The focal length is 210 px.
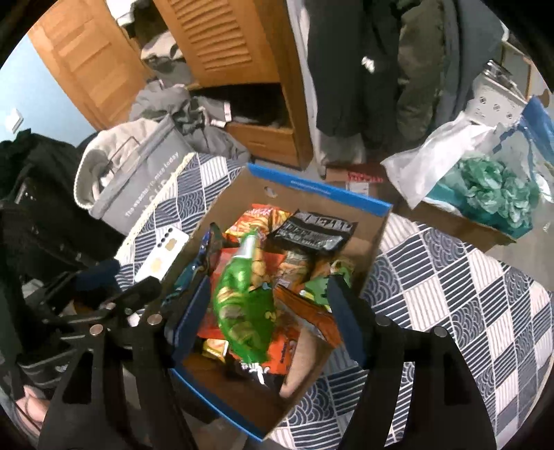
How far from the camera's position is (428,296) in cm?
24.1

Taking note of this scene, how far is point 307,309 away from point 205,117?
913 millimetres

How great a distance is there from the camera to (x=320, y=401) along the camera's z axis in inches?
8.30

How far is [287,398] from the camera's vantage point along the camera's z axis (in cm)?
23.0

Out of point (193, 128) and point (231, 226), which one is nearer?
point (231, 226)

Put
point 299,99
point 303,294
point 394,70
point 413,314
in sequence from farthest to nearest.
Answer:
point 299,99
point 394,70
point 413,314
point 303,294

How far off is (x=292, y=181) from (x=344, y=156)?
1.681ft

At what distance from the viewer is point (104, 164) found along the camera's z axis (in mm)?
464

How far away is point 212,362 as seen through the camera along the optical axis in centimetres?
27.1

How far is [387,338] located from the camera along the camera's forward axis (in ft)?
0.201

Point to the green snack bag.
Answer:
(242, 298)

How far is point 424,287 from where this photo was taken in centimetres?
24.8

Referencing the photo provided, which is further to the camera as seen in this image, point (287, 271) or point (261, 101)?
point (261, 101)

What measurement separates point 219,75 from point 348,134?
50.4 centimetres

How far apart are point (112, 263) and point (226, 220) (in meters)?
0.189

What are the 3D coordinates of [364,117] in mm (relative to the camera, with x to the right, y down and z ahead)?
(231, -258, 432)

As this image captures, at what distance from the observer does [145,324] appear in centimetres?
6.8

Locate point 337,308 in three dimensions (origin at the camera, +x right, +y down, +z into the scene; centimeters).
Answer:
(3.4, 4.2, 9.5)
